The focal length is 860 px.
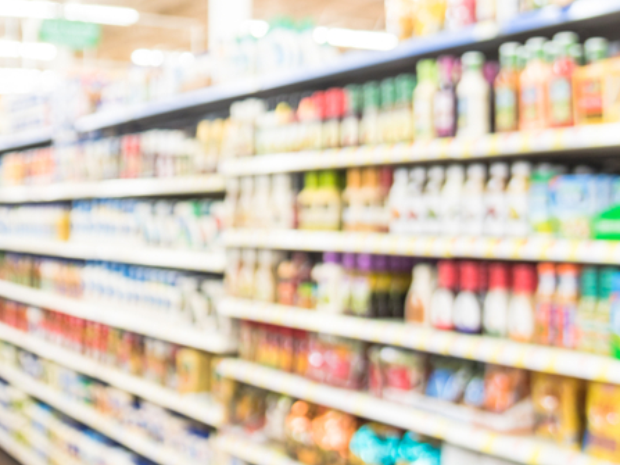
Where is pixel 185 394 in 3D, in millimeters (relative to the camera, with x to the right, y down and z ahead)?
(-530, 689, 3641)

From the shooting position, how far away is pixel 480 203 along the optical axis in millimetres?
2463

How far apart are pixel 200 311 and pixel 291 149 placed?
899mm

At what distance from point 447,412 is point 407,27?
3.86ft

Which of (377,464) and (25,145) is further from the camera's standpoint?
(25,145)

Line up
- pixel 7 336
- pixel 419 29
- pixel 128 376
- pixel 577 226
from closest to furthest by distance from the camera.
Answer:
pixel 577 226 < pixel 419 29 < pixel 128 376 < pixel 7 336

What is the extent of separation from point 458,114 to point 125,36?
1887cm

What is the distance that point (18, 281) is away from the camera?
5.38m

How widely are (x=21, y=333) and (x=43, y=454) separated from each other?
80cm

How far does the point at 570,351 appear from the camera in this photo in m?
2.28

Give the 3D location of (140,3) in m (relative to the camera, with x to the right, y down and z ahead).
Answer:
(-3.40, -4.63, 17.00)

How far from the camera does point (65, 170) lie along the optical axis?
4632 mm

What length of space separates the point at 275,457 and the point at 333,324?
60cm

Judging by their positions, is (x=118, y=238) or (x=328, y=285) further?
(x=118, y=238)

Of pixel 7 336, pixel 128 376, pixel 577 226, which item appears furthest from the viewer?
pixel 7 336

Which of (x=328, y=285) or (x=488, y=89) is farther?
(x=328, y=285)

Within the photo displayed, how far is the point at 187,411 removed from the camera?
355 centimetres

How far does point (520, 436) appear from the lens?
2419 millimetres

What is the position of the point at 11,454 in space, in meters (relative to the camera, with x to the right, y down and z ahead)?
(-1.90, 1.43, 5.35)

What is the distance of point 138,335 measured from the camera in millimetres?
4063

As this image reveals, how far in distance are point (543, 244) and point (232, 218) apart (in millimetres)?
1347

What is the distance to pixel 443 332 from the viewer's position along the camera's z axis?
256 centimetres

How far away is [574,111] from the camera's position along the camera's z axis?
2266 mm
